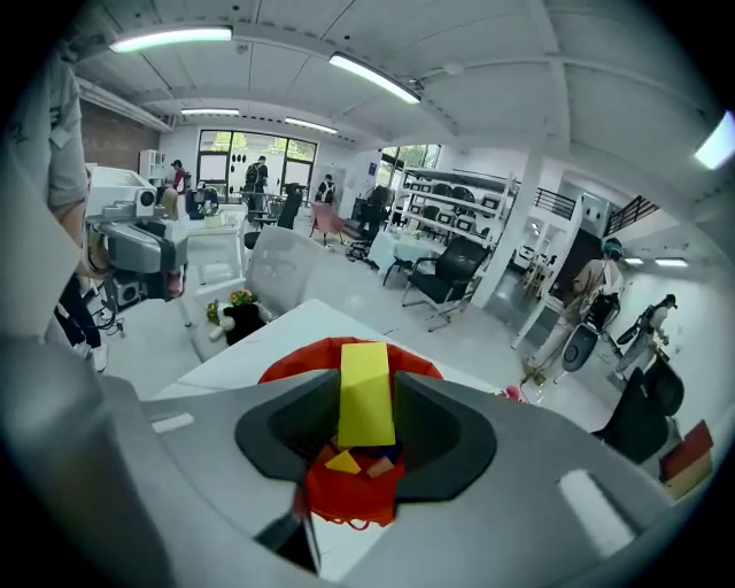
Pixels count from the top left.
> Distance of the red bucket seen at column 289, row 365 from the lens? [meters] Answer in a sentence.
Relative to the camera, the red bucket seen at column 289, row 365 sits at a depth of 0.16 meters.
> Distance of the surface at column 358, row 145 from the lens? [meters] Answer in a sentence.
Relative to the camera, the surface at column 358, row 145 sits at a depth of 4.79 meters.
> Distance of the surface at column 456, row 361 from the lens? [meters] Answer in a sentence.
Relative to the camera, the surface at column 456, row 361 sits at a depth of 1.49 meters.
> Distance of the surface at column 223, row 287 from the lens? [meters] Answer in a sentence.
Relative to the camera, the surface at column 223, row 287 sits at a depth of 0.76 meters.
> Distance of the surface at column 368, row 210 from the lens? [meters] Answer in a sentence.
Relative to the camera, the surface at column 368, row 210 sits at a depth of 3.49 meters.
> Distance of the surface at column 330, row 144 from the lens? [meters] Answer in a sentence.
Relative to the camera, the surface at column 330, row 144 sits at a depth of 4.66 meters.
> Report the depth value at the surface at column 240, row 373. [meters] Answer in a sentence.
The depth of the surface at column 240, row 373 is 0.29 meters.
